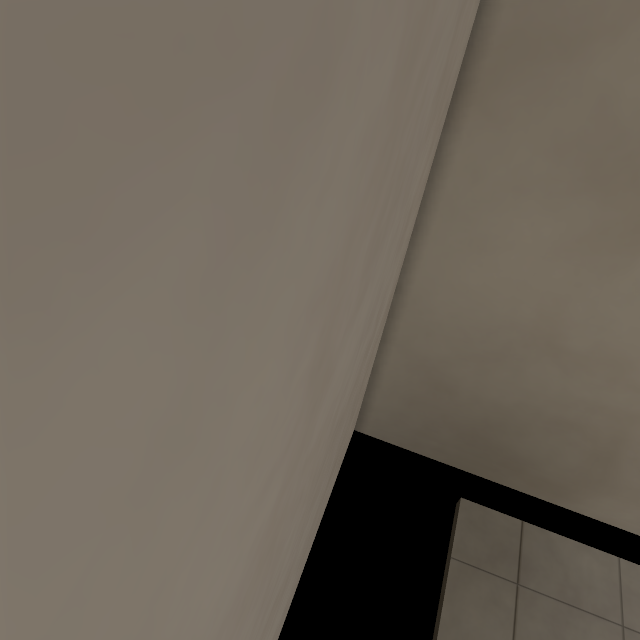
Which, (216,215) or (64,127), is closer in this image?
(64,127)

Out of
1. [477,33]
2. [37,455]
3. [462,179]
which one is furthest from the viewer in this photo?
[462,179]

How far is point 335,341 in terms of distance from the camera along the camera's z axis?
44.0cm

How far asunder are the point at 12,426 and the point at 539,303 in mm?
1221

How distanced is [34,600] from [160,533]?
62 mm

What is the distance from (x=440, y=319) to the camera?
1.301m

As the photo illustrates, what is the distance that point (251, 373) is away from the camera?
206 mm

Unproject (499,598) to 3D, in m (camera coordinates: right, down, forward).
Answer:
(0.515, 0.799, 1.453)

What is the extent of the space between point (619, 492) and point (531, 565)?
0.343 m

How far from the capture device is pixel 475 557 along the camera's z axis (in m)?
1.525

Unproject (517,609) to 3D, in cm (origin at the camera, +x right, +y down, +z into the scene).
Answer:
(56.1, 82.2, 143.8)

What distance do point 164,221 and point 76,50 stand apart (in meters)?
0.039

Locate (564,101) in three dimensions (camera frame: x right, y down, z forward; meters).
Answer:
(0.421, -0.377, 0.872)

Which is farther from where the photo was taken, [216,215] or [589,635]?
[589,635]

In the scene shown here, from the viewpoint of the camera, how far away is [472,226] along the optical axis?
1.092 m

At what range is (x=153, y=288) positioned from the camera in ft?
0.351

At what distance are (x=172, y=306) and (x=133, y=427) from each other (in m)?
0.030

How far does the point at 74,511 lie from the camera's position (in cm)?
10.5

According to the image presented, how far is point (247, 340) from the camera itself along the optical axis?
185mm

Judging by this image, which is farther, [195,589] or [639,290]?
[639,290]

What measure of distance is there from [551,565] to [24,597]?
69.39 inches

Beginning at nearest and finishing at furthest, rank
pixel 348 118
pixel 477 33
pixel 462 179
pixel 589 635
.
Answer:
pixel 348 118 < pixel 477 33 < pixel 462 179 < pixel 589 635

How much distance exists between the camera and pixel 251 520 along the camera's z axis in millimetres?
322
